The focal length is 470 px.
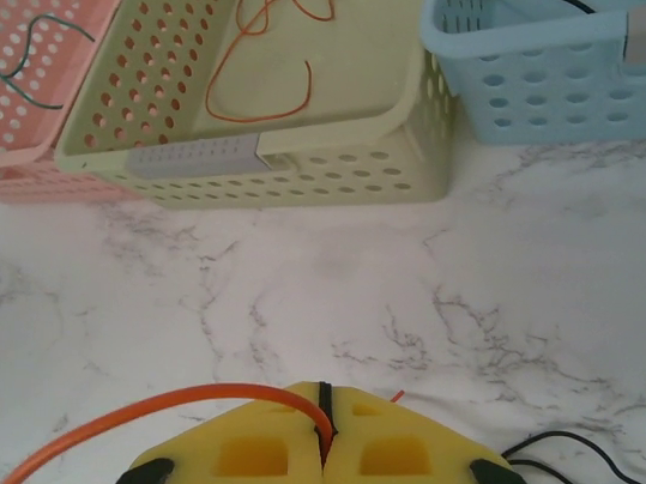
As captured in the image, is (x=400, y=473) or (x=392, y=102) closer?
(x=400, y=473)

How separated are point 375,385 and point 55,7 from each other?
0.48 metres

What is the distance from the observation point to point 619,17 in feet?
0.45

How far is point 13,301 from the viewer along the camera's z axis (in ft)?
1.21

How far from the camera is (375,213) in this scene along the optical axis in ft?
0.82

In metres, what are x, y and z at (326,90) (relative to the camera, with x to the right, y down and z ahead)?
(0.002, -0.096, 0.298)

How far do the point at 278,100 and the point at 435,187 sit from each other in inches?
5.59

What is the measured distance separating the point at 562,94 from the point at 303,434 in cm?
16.5

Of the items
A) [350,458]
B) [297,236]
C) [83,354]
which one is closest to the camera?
[350,458]

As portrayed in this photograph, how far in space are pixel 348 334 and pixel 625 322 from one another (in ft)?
0.38

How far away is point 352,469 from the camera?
0.209 feet

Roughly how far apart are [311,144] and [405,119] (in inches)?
1.46

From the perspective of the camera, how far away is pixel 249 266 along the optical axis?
10.86 inches

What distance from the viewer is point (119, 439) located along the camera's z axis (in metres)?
0.27

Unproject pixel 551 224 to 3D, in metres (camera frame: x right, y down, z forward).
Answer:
(0.102, -0.008, 0.209)

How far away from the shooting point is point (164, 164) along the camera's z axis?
0.21 metres

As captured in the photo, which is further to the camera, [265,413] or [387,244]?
[387,244]

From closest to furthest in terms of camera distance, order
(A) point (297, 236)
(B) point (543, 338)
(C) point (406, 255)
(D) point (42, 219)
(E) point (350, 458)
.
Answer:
(E) point (350, 458)
(B) point (543, 338)
(C) point (406, 255)
(A) point (297, 236)
(D) point (42, 219)

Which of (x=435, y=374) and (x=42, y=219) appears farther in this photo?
(x=42, y=219)

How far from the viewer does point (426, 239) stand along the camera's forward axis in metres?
0.23

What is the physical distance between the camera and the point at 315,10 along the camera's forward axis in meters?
0.33

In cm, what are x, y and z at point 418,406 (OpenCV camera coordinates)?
(4.1, 7.1, 20.6)

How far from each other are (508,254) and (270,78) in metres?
0.20
